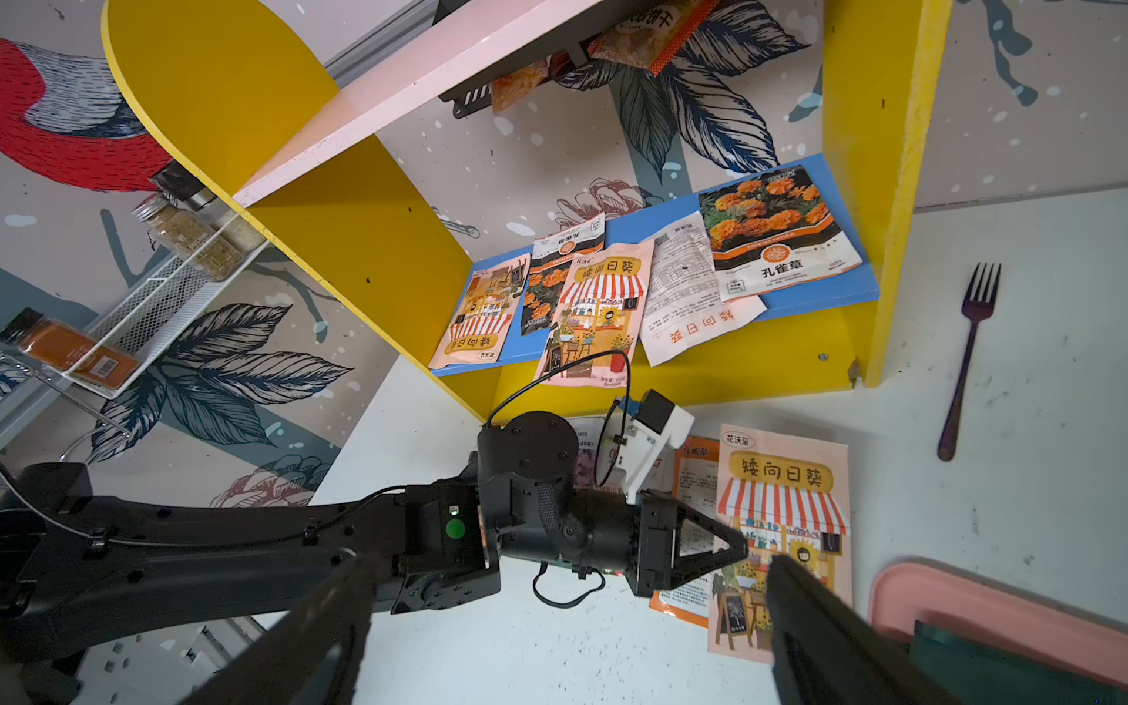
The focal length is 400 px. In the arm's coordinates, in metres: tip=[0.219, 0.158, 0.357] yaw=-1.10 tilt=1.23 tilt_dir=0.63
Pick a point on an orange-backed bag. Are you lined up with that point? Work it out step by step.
Orange-backed bag: pixel (691, 487)
Going straight down, the gripper lands at: (735, 688)
Error right in the image ≈ -0.001 m
Error up in the image ≈ 0.161 m
Image right, in the arm's axes = (cos(yaw), sin(yaw)) = (cos(-1.10), sin(-1.10)) = (0.454, -0.891)
Image up, in the arm's axes = (-sin(yaw), cos(yaw)) = (0.891, 0.454)
Move = error right · image right + error up · image up = -0.001 · (0.454, -0.891) + 0.161 · (0.891, 0.454) = (0.143, 0.074) m
New position = tip + move = (0.219, 0.158) + (0.143, 0.074) = (0.362, 0.232) m
Length of the move = √(0.143² + 0.074²) = 0.161 m
Lined up (within 0.02 m)? 0.161 ≥ 0.02, so no
